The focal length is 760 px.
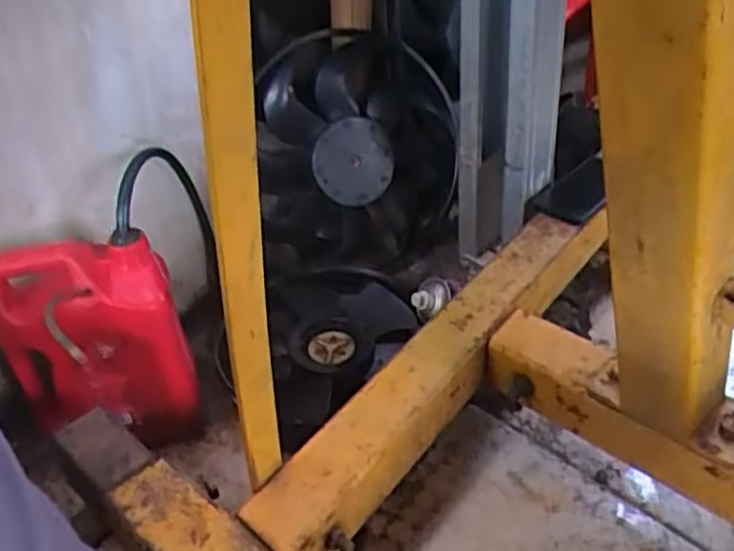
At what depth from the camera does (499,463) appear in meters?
0.877

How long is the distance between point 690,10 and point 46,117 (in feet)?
2.173

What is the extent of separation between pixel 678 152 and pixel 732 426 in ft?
1.251

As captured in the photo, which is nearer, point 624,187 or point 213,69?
point 213,69

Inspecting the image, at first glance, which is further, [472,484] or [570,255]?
[570,255]

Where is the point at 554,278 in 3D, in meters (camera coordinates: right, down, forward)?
(0.219, 0.004, 0.885)

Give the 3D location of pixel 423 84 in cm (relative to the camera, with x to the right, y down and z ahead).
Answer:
(8.1, -27.4, 109.0)

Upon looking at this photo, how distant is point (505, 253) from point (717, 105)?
1.772ft

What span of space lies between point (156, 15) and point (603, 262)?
719 millimetres

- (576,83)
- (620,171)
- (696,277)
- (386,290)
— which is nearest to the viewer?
(620,171)

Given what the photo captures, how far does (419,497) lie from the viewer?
33.34 inches

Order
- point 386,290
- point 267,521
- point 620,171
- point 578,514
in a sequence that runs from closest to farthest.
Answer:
point 620,171 < point 267,521 < point 578,514 < point 386,290

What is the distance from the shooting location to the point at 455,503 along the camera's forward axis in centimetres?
84.3

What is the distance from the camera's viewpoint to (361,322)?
1055mm

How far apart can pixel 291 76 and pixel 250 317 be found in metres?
0.593

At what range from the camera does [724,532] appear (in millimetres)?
798

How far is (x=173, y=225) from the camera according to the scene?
3.218 ft

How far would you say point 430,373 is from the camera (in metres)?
0.783

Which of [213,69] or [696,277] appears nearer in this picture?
[213,69]

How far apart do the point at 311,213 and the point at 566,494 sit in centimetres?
52.1

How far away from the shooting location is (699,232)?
0.475 m

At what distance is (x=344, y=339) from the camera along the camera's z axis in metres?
0.986

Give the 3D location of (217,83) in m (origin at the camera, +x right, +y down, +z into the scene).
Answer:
(-0.083, -0.106, 0.420)
